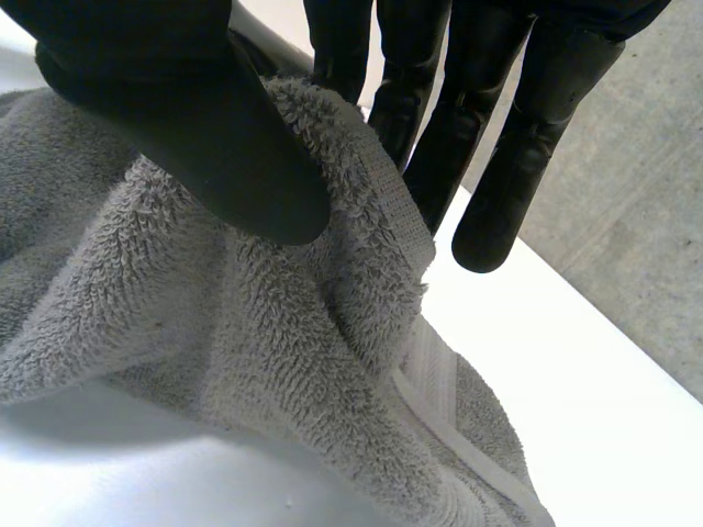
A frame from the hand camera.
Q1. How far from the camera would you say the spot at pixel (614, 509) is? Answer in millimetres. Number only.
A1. 341

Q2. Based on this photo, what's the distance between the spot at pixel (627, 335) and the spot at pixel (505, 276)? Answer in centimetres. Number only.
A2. 22.4

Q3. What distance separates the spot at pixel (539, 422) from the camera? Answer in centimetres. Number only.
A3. 38.6

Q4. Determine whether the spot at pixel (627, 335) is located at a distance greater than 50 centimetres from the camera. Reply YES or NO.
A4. YES

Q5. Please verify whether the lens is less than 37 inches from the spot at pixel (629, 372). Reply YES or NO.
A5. YES

